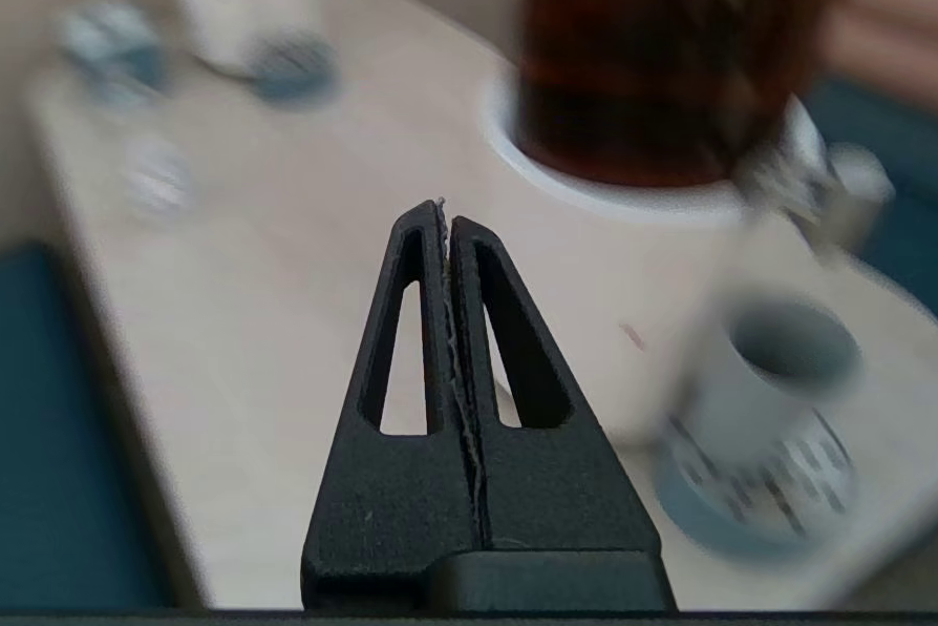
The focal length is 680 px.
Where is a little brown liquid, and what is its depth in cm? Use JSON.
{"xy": [672, 55], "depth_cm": 34.5}
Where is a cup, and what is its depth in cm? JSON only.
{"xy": [737, 396], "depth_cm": 41.5}
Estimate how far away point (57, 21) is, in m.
1.15
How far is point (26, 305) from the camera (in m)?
1.15
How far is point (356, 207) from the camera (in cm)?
79.5
